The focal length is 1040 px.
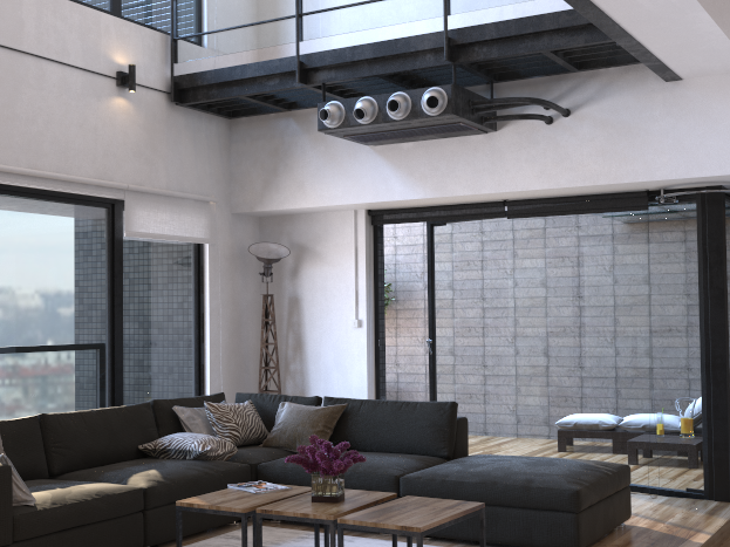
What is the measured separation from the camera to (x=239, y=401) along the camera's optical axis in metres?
7.19

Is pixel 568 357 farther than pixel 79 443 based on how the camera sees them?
Yes

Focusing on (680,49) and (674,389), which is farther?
(674,389)

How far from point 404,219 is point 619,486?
2847 millimetres

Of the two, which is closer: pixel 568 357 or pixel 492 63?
pixel 492 63

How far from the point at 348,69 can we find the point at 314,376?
255cm

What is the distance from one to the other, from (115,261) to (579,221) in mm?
3351

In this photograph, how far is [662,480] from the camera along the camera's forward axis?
718 cm

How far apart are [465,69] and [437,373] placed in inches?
113

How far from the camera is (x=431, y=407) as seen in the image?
6.50 metres

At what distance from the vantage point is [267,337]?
821cm

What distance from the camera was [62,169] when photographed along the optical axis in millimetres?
6578

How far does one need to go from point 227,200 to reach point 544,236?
2.46 metres

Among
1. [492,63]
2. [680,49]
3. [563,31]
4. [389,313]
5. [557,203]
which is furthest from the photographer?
[389,313]

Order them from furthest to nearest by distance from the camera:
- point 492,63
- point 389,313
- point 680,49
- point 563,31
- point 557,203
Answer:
point 389,313 → point 557,203 → point 492,63 → point 563,31 → point 680,49

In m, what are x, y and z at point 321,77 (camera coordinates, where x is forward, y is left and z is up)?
(7.00, 0.29, 1.32)

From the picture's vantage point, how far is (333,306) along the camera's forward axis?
8148 millimetres

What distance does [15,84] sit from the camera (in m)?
6.25

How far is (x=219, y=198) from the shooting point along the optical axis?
8.05m

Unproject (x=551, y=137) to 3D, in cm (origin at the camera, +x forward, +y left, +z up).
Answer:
(693, -123, 90)

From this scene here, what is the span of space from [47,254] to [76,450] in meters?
1.38

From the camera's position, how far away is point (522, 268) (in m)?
8.05

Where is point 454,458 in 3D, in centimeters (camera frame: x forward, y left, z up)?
(644, -55, -114)
